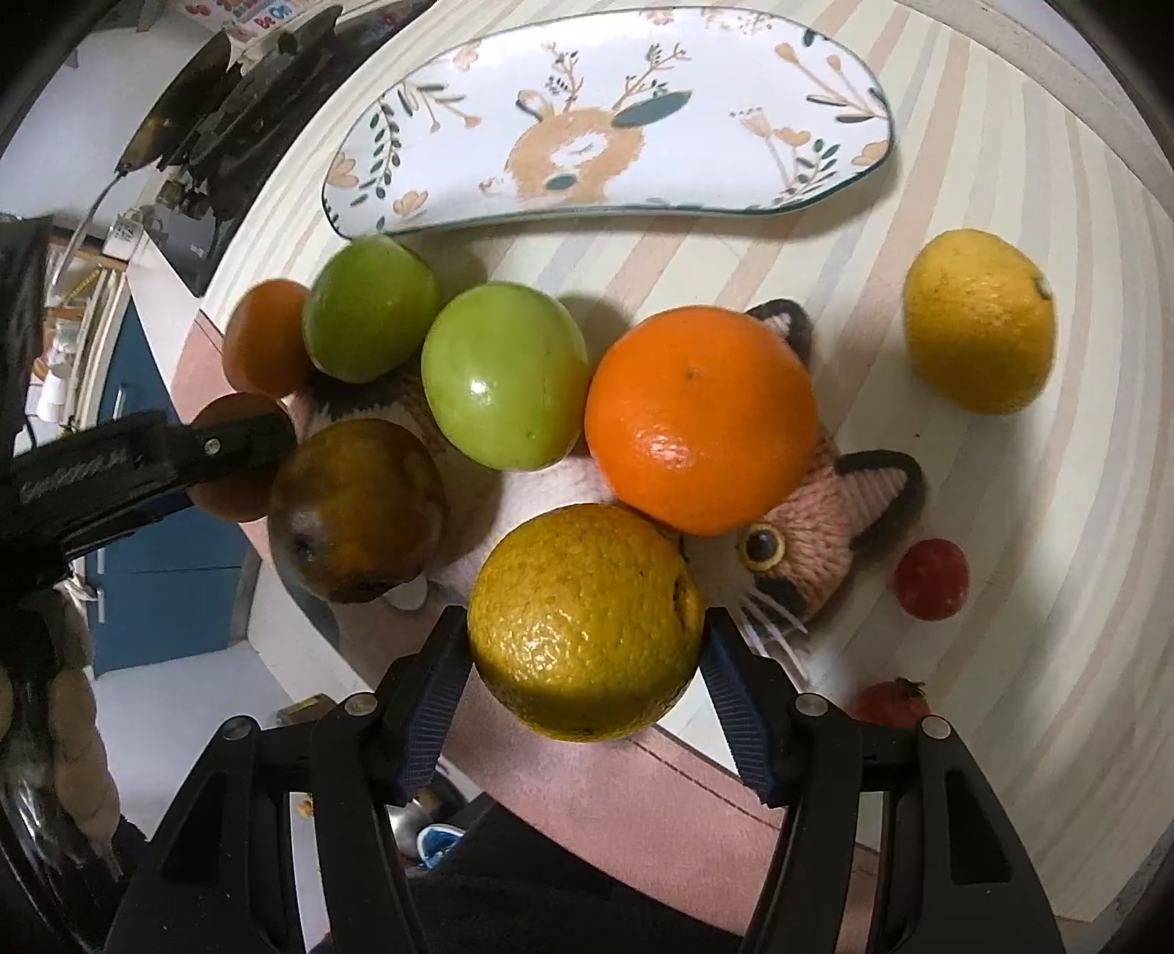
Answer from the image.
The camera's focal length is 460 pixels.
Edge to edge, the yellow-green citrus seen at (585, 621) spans 2.2 inches.
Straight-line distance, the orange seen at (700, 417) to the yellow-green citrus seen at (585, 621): 2.0 inches.
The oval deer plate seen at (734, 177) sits 5.2 inches from the camera.
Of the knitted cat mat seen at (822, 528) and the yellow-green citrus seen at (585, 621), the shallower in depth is the yellow-green citrus.
